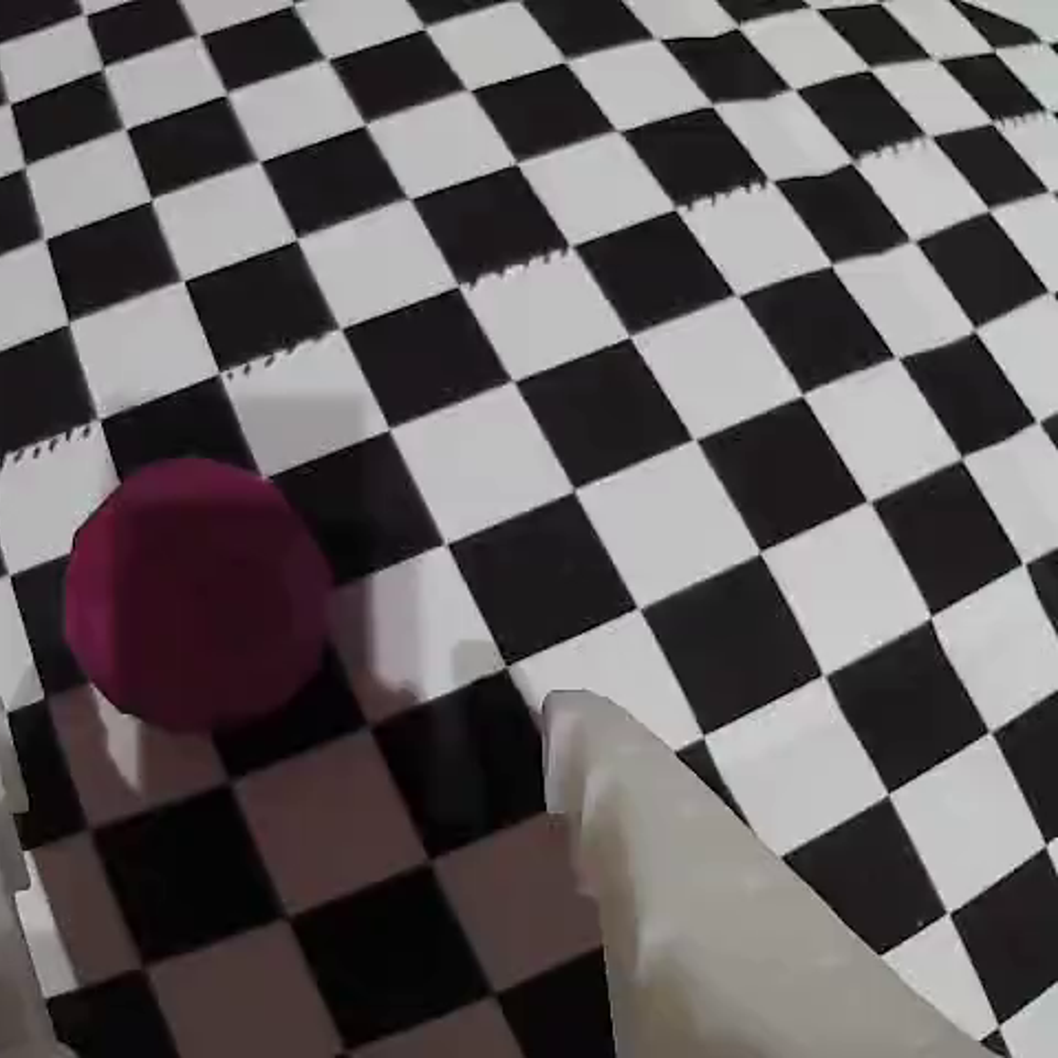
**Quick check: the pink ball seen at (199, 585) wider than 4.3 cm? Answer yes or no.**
no

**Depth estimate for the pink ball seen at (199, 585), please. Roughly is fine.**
Depth: 0.14 m.

